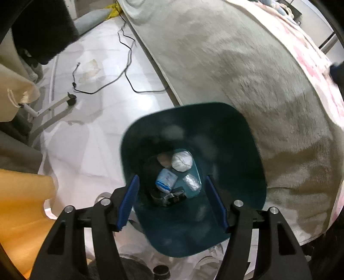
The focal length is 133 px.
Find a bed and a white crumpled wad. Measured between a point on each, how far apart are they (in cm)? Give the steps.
Bed: at (246, 64), depth: about 15.3 cm
White crumpled wad: at (182, 160), depth: about 42.8 cm
Difference across the image: about 19.7 cm
Depth difference = 42.8 - 15.3 = 27.5 cm
Distance = sqrt(difference across the image^2 + depth difference^2) = sqrt(19.7^2 + 27.5^2) = 33.8 cm
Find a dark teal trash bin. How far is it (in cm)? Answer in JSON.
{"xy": [240, 133], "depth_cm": 22.6}
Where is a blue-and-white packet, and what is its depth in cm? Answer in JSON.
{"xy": [166, 180], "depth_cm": 40.1}
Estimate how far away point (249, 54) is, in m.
0.142
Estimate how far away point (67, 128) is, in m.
0.417
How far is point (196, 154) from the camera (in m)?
0.435
